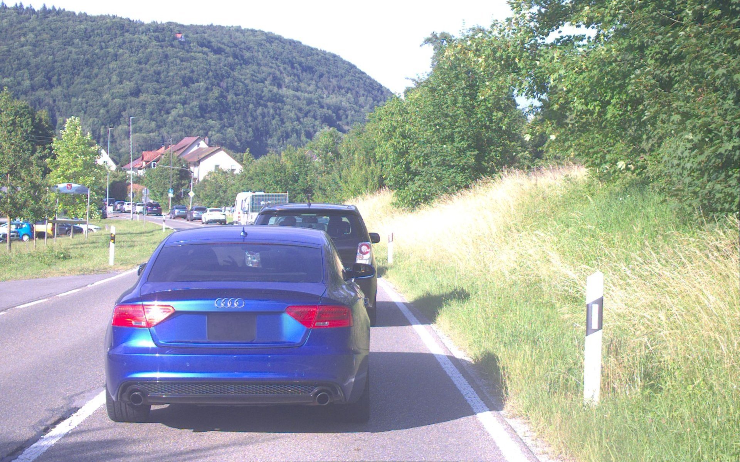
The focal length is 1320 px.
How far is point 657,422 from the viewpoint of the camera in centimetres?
855

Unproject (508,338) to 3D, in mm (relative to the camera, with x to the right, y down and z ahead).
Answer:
(1485, 1177, 13927)

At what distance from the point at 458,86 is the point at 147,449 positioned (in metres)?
49.8

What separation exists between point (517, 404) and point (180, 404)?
3.18 m

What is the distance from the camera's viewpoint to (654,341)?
12.3 meters

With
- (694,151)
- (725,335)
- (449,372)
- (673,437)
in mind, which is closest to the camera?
(673,437)

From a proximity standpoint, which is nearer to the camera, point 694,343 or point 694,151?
point 694,343

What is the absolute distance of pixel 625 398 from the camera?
9.99m

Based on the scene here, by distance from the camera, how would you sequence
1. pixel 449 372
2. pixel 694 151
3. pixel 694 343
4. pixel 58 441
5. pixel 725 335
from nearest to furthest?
pixel 58 441 → pixel 694 343 → pixel 725 335 → pixel 449 372 → pixel 694 151

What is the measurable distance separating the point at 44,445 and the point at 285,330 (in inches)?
67.1

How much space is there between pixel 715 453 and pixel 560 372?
381 cm

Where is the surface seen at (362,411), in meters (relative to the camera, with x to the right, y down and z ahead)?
(-0.03, 1.24, 8.94)

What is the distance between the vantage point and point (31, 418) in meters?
9.51

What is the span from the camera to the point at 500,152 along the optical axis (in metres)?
57.6

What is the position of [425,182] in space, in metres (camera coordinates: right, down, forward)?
(2.89, -2.16, 65.67)

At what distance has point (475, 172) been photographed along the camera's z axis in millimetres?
57237

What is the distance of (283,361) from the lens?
27.0 feet

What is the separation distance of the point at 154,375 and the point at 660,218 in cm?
1689

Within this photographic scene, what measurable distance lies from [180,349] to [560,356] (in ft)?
15.4

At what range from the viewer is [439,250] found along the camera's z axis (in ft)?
108

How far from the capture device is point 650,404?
9200mm

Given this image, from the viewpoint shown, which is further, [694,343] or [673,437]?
[694,343]

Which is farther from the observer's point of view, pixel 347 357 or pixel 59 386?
pixel 59 386
